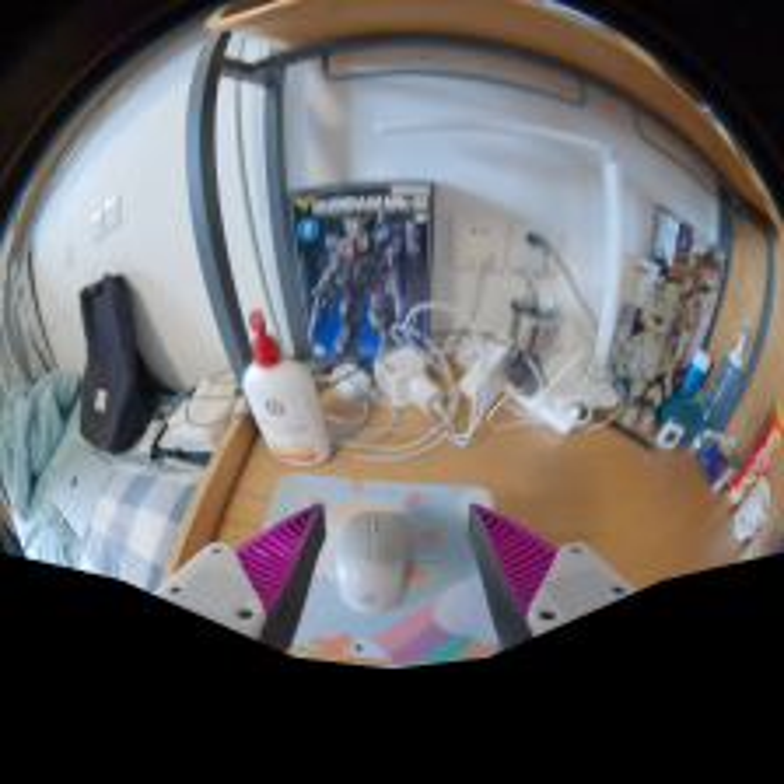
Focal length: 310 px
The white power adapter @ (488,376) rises 10.2 centimetres from the work surface.
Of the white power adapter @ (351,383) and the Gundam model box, the Gundam model box is taller.
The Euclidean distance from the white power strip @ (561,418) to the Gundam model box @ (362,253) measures 35.0 centimetres.
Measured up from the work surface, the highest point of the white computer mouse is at 3.8 centimetres.
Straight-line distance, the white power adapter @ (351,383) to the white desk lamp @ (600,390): 41.7 centimetres.
